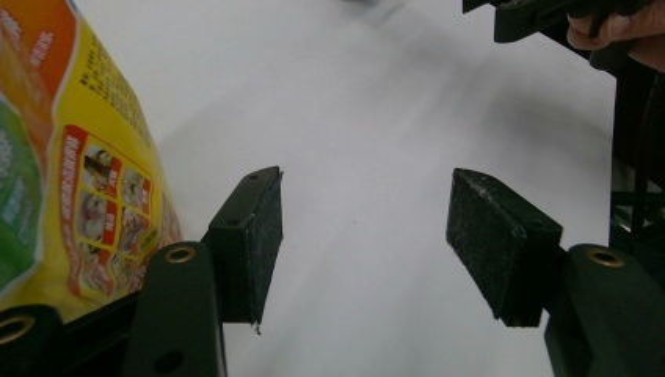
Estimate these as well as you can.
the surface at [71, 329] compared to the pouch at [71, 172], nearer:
surface at [71, 329]
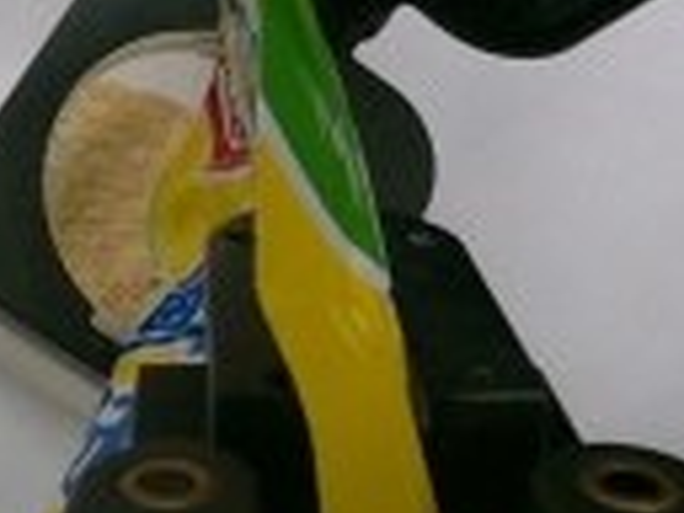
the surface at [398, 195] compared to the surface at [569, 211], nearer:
surface at [398, 195]
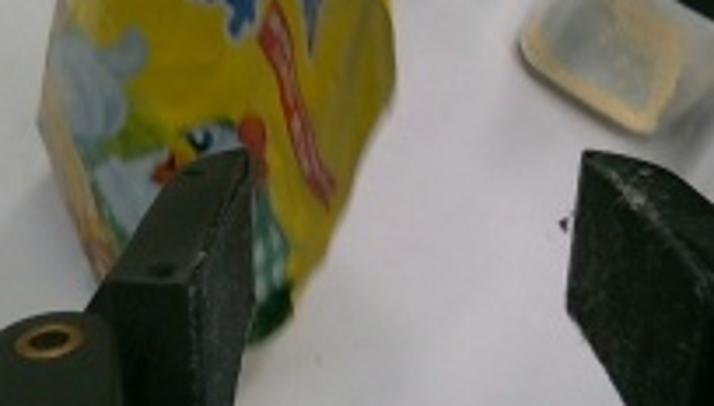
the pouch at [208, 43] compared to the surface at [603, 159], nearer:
surface at [603, 159]
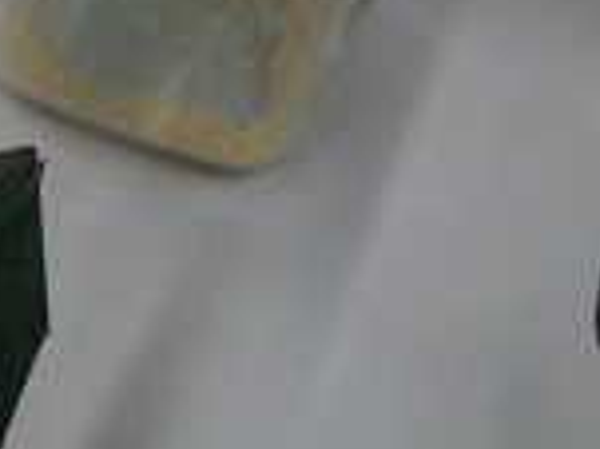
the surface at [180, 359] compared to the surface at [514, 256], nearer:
surface at [180, 359]
